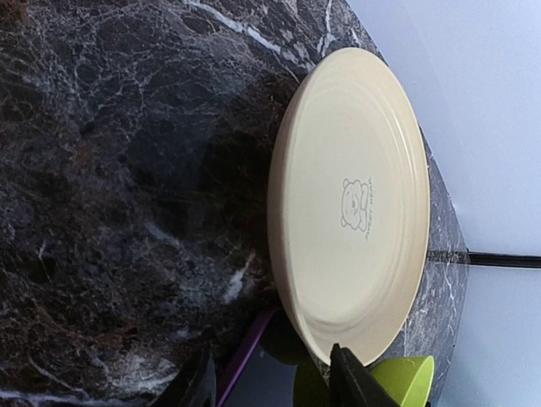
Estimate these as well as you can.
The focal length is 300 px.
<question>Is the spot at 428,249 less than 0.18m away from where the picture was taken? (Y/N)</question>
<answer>N</answer>
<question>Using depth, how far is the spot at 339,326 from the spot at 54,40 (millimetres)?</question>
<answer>206mm</answer>
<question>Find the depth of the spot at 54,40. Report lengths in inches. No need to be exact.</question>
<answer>3in</answer>
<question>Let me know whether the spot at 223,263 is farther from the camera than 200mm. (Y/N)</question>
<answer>N</answer>
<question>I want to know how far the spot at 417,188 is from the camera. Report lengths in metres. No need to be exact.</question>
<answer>0.25m</answer>
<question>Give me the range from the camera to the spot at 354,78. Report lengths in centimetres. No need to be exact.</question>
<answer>17cm</answer>
